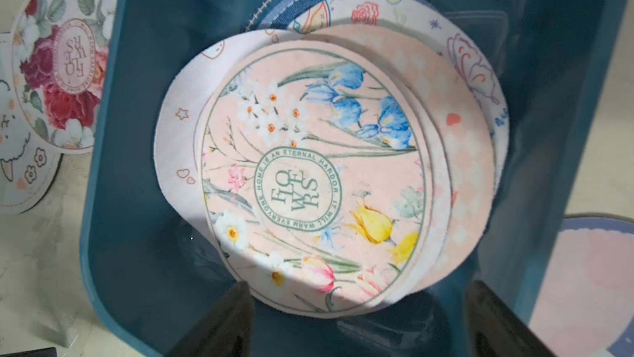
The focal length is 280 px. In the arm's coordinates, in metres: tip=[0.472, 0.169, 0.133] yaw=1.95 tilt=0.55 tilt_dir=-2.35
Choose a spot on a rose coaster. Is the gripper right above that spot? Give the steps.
Rose coaster: pixel (63, 22)
Going straight down, the gripper lands at: (393, 232)
Gap right in the image ≈ -0.336 m
Gap up in the image ≈ 0.169 m
Image right, in the arm's axes = (cos(yaw), sin(yaw)) = (cos(1.95), sin(1.95)) = (-0.370, 0.929)
Image up, in the arm's axes = (-sin(yaw), cos(yaw)) = (-0.929, -0.370)
Move = gap right × image right + gap up × image up = -0.336 × (-0.370, 0.929) + 0.169 × (-0.929, -0.370) = (-0.033, -0.375) m
Target = tip + move = (0.472, 0.169) + (-0.033, -0.375) = (0.439, -0.206) m
Length of the move = √((-0.033)² + (-0.375)²) = 0.376 m
Lined up (within 0.02 m)? 0.376 ≥ 0.02, so no
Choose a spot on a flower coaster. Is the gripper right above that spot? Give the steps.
Flower coaster: pixel (318, 177)
Going straight down, the gripper lands at: (393, 232)
Gap right in the image ≈ -0.051 m
Gap up in the image ≈ 0.032 m
Image right, in the arm's axes = (cos(yaw), sin(yaw)) = (cos(1.95), sin(1.95)) = (-0.370, 0.929)
Image up, in the arm's axes = (-sin(yaw), cos(yaw)) = (-0.929, -0.370)
Move = gap right × image right + gap up × image up = -0.051 × (-0.370, 0.929) + 0.032 × (-0.929, -0.370) = (-0.011, -0.059) m
Target = tip + move = (0.472, 0.169) + (-0.011, -0.059) = (0.461, 0.110) m
Length of the move = √((-0.011)² + (-0.059)²) = 0.060 m
Lined up (within 0.02 m)? 0.060 ≥ 0.02, so no
